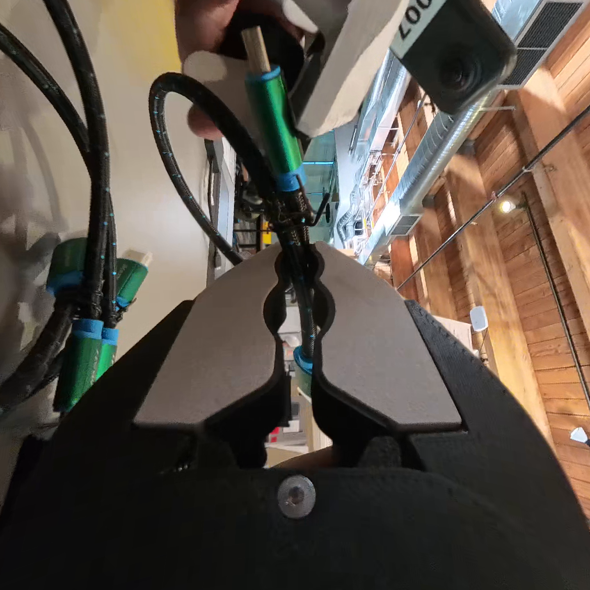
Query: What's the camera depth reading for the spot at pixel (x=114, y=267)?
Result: The spot at pixel (x=114, y=267) sits about 0.13 m away.
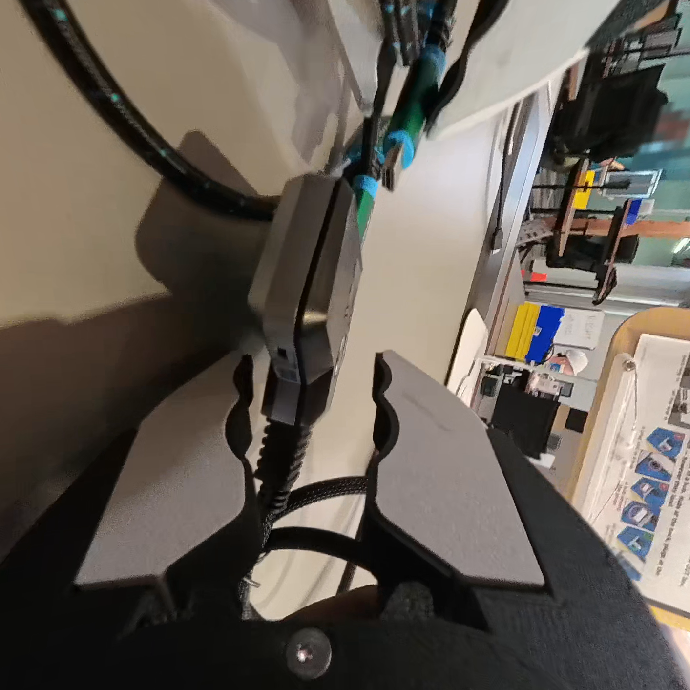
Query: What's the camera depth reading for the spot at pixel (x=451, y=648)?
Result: The spot at pixel (x=451, y=648) sits about 0.05 m away.
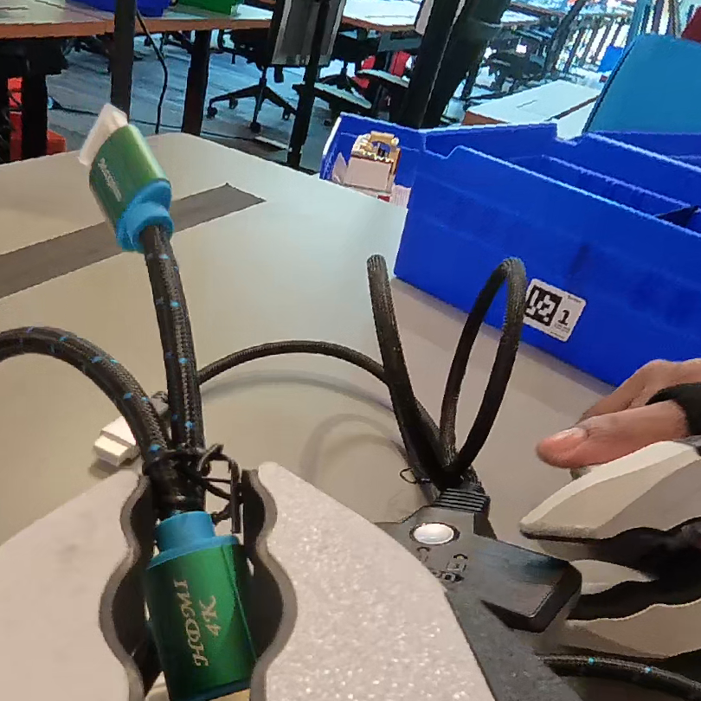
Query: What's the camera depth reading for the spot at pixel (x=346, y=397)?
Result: The spot at pixel (x=346, y=397) sits about 0.42 m away.
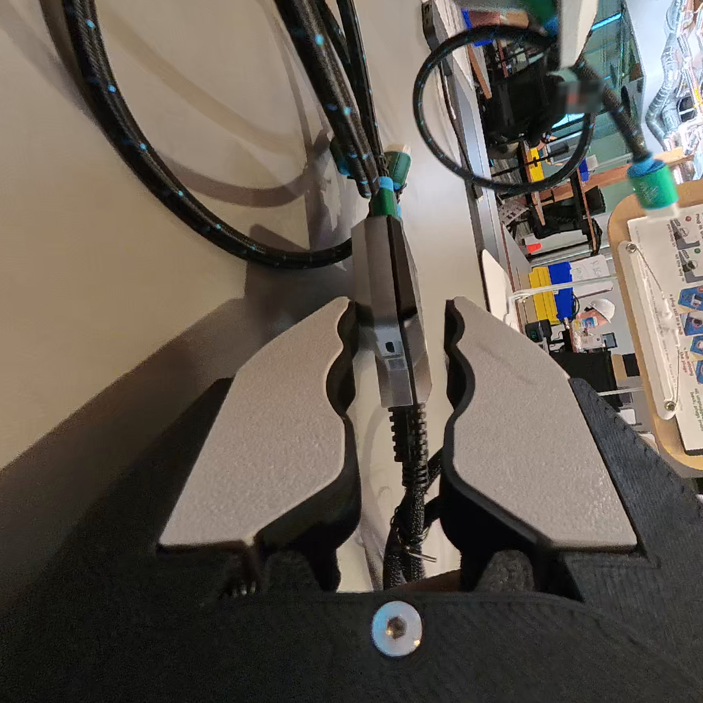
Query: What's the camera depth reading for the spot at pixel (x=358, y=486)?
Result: The spot at pixel (x=358, y=486) sits about 0.08 m away.
